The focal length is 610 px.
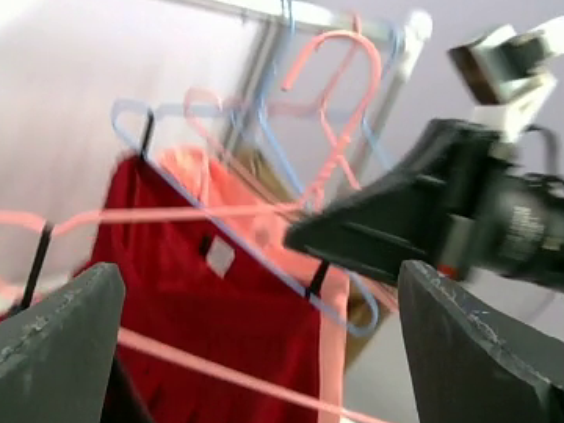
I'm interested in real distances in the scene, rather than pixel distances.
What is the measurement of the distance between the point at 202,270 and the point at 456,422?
561 millimetres

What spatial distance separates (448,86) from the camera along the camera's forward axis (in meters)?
0.840

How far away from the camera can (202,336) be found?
567 millimetres

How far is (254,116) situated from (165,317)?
1.715 ft

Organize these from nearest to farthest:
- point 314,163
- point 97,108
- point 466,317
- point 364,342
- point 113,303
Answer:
point 466,317, point 113,303, point 364,342, point 97,108, point 314,163

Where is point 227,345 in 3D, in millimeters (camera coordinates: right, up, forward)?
(-50, -118, 558)

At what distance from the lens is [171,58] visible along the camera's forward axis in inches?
34.48

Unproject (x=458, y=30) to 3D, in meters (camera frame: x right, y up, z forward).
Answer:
(0.232, 0.243, 0.820)

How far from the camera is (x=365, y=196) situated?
0.339m

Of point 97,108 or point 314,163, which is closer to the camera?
point 97,108

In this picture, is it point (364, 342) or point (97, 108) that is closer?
point (364, 342)

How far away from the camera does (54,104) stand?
0.767 m

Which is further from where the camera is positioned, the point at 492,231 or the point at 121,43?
the point at 121,43

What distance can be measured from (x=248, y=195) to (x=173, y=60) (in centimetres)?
26.4

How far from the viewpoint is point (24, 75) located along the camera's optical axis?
2.338 feet

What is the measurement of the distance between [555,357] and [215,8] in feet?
1.601

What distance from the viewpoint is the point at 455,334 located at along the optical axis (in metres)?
0.110

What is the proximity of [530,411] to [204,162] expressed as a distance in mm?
700

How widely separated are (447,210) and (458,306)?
0.226 metres

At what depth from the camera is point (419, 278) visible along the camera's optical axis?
138 mm

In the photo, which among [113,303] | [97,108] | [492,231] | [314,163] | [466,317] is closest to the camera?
[466,317]

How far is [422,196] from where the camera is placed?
1.099 feet

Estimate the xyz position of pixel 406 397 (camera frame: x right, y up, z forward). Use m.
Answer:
(0.189, -0.282, 0.960)
